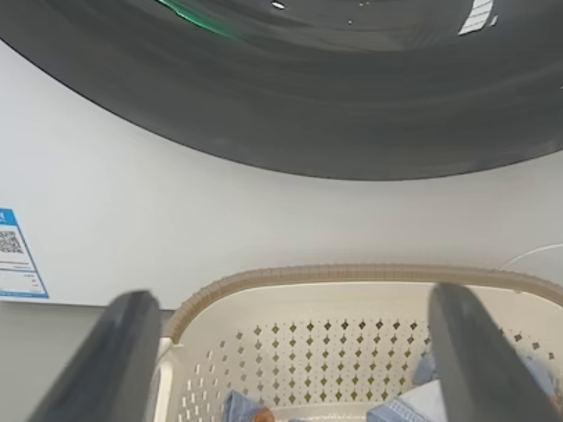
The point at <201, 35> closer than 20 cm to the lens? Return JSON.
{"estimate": false}
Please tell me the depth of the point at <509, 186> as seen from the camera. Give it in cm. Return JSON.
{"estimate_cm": 43.5}
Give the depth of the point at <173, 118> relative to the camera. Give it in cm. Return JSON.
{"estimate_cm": 36.1}
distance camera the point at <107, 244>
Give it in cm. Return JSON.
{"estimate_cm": 50.9}
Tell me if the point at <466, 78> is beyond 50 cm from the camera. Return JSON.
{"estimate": false}
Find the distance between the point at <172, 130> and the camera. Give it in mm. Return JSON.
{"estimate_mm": 368}
